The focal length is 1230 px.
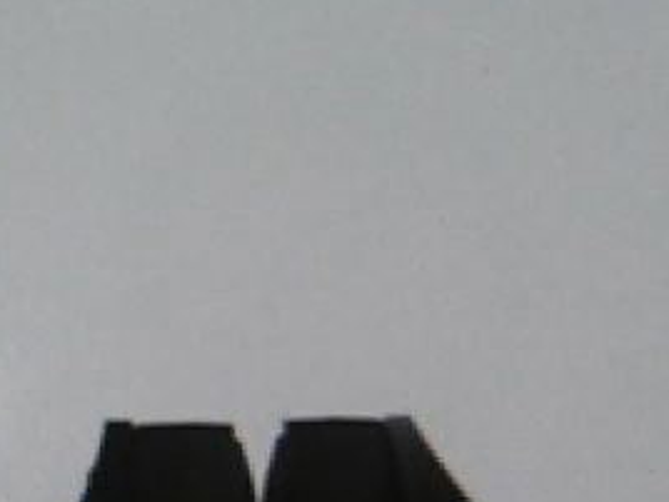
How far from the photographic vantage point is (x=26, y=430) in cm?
41.8

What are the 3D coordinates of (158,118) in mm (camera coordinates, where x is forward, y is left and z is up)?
(506, 73, 55)

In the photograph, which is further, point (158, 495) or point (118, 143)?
point (118, 143)

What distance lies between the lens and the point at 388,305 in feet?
1.484

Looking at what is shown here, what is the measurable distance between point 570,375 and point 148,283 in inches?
6.08

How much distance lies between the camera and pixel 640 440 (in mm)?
422

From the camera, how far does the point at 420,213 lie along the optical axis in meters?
0.478

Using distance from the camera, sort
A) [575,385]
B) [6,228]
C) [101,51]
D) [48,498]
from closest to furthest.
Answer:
[48,498] → [575,385] → [6,228] → [101,51]

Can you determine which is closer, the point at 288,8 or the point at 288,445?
the point at 288,445

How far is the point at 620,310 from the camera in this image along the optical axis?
45.3cm

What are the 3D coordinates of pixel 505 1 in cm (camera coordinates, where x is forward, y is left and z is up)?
(55.3, -7.6, 11.2)

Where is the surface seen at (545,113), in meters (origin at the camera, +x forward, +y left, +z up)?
(0.511, -0.086, 0.057)

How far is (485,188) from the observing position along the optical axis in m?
0.487

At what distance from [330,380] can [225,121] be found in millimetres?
131

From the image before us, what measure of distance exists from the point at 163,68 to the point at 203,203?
3.10 inches

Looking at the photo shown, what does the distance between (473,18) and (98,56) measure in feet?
0.545

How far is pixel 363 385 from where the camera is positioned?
1.417ft

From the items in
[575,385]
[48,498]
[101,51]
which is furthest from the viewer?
[101,51]

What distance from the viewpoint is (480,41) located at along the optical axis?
537 millimetres

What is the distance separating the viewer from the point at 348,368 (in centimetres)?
43.6

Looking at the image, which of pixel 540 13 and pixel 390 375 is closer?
pixel 390 375

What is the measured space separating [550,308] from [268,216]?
0.111 metres

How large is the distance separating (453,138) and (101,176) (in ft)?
0.470
